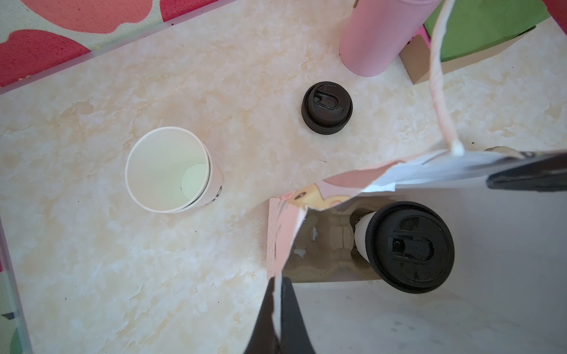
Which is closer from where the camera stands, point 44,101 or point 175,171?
point 175,171

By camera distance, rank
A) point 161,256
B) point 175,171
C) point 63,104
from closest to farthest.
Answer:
1. point 175,171
2. point 161,256
3. point 63,104

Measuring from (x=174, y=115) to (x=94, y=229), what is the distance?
0.21 metres

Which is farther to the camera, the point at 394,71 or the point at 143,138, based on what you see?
the point at 394,71

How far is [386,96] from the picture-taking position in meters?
0.38

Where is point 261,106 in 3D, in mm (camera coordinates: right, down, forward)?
(-33, -116, 366)

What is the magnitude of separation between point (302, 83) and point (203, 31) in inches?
8.52

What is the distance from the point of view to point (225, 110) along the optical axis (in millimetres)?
362

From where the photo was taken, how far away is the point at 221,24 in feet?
1.29

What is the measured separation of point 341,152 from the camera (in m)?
0.36

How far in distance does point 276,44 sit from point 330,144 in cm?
21.4

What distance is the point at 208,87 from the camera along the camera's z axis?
0.37 meters

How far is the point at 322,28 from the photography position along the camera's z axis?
1.311 ft

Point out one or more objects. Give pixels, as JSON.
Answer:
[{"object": "lidded cup", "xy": [410, 246]}]

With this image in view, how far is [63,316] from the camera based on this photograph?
0.29 meters

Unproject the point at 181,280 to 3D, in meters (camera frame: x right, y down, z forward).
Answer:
(-0.153, 0.156, 0.310)

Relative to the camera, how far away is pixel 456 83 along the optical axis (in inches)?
15.35

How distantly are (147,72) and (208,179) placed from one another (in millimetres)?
286
